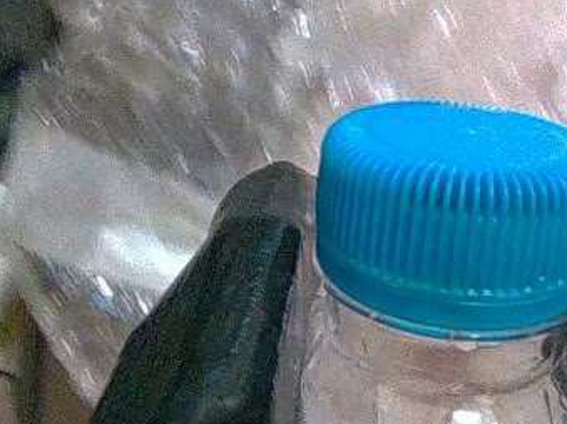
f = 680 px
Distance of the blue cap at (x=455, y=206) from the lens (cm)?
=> 6.0 centimeters.
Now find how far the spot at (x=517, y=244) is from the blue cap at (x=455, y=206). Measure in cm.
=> 0.7 centimeters.
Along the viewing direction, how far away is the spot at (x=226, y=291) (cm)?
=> 6.7 centimeters.
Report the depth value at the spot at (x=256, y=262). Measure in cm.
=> 6.9 centimeters.
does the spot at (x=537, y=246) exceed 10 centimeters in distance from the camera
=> No.
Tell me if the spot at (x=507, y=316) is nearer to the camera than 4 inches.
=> Yes.
